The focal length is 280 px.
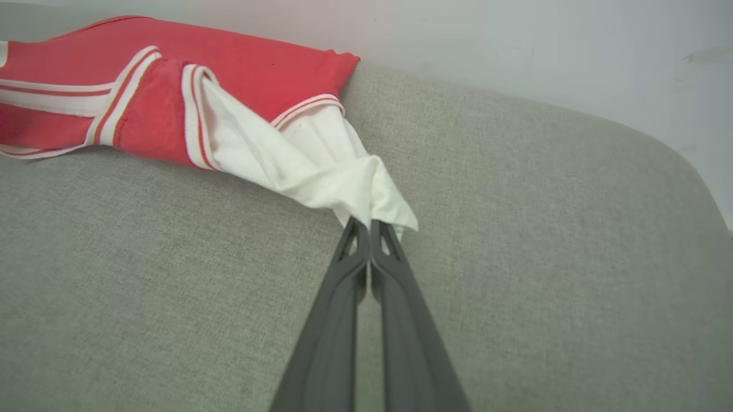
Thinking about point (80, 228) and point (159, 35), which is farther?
point (159, 35)

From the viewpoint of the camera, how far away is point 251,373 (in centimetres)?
14.5

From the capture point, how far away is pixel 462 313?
168 mm

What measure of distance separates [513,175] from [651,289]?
4.84 inches

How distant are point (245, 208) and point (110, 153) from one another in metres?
0.124

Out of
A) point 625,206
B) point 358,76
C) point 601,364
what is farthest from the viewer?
point 358,76

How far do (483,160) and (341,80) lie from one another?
15.4 cm

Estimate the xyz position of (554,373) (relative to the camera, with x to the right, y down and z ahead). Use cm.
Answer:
(10.9, 9.7, 15.5)

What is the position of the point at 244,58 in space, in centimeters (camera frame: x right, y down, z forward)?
(-12.5, -15.1, 28.5)

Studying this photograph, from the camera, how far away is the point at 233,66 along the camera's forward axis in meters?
0.273

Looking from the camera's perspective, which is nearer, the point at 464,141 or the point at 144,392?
the point at 144,392

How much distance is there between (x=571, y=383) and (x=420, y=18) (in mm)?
445

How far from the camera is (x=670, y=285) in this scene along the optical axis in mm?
190

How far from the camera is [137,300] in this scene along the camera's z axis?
0.158 metres

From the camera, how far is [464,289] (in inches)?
6.91

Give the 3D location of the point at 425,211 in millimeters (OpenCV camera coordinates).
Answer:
(44, 5, 202)

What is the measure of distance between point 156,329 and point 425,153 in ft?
0.710

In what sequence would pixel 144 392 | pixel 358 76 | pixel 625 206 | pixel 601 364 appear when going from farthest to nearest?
pixel 358 76
pixel 625 206
pixel 601 364
pixel 144 392

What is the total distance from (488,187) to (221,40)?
31.9cm

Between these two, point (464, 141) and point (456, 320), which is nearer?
point (456, 320)

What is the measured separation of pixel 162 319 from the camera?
155mm

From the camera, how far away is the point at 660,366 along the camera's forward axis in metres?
0.160

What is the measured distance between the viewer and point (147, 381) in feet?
0.460
